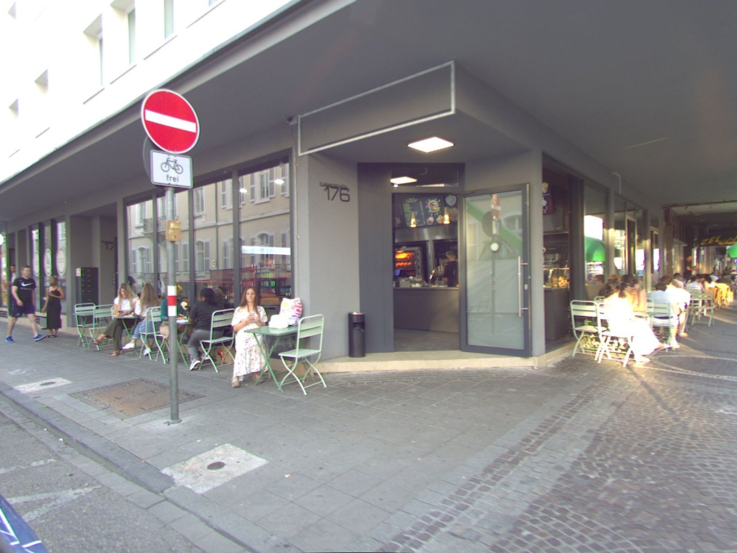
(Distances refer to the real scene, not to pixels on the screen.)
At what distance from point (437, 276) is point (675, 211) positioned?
10.3 m

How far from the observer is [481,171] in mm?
6836

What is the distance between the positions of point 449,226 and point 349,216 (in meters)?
4.93

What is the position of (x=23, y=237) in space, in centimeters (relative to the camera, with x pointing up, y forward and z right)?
(129, 1544, -1177)

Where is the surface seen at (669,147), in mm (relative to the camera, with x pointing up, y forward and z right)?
(2238, 8302, 5368)

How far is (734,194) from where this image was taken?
13519mm

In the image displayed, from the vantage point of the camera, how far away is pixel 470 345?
22.4ft

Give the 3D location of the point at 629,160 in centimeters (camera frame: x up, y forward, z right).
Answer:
(224, 928, 521)

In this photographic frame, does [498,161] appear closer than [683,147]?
Yes

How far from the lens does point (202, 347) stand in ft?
23.8

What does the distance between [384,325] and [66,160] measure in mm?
6483

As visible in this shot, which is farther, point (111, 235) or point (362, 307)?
point (111, 235)

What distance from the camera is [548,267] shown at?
261 inches

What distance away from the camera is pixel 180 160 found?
452 cm

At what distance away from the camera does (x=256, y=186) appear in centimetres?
2635

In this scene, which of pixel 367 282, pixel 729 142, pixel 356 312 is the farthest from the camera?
pixel 729 142

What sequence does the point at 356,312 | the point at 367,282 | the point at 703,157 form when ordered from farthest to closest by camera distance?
the point at 703,157 > the point at 367,282 > the point at 356,312

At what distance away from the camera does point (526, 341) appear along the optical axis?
21.1 feet

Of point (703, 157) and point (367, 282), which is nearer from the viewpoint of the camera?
point (367, 282)

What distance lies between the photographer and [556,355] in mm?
7060

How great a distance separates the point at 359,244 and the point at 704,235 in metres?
20.1

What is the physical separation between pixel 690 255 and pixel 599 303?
16473mm

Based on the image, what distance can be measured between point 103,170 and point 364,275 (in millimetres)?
6017
